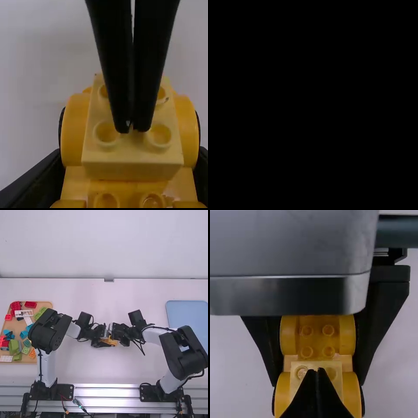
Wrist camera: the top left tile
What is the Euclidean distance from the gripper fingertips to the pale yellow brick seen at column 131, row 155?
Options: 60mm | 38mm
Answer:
38mm
